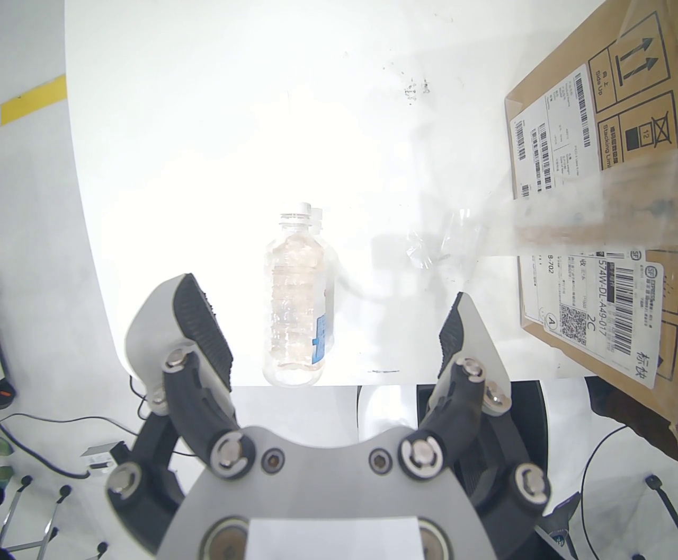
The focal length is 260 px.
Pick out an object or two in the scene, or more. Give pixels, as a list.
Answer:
- clear plastic bottle [295, 306]

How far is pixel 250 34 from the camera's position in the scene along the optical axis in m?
0.25

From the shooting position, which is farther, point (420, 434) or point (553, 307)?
point (553, 307)

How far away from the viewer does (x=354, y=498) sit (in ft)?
0.17

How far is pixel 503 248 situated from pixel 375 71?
22.3cm

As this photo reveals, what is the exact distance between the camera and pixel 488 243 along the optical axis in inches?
10.30

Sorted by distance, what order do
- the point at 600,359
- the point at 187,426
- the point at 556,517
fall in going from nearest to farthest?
the point at 187,426, the point at 600,359, the point at 556,517

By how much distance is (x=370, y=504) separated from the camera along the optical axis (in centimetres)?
4.9

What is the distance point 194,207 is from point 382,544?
0.33m

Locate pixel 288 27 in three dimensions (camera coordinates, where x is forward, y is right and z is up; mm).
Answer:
(242, -41, 260)

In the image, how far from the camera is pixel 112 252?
315mm

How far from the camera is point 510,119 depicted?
0.764 feet

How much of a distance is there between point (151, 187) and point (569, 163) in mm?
406

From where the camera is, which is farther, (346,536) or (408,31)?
(408,31)

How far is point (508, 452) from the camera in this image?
6.8cm

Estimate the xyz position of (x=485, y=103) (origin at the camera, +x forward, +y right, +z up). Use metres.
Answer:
(0.237, 0.154, 0.177)

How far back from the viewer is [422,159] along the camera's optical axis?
0.25 metres

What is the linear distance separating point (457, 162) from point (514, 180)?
0.06 meters
